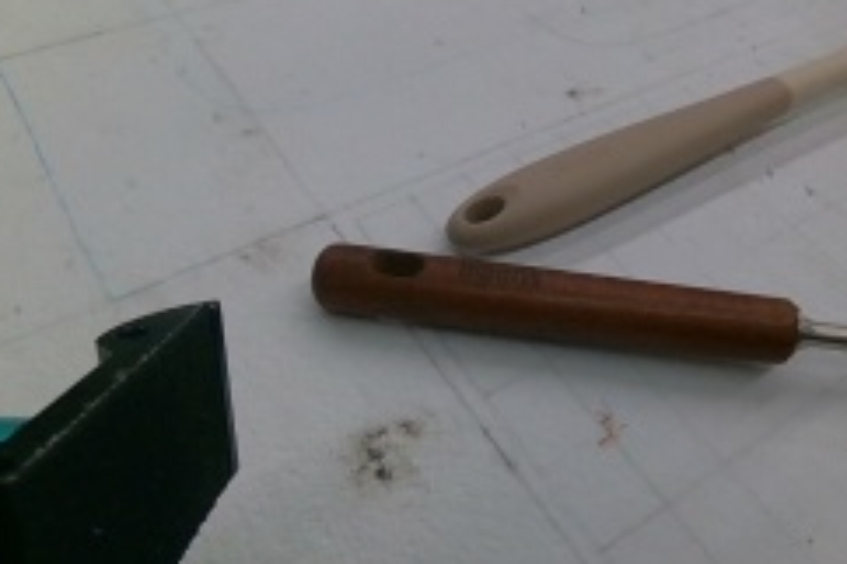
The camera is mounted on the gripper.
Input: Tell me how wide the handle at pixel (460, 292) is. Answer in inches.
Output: Roughly 0.7 in.
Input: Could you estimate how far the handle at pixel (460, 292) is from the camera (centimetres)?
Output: The depth is 19.7 cm.
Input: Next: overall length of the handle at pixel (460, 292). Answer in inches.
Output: Maybe 5.0 in.
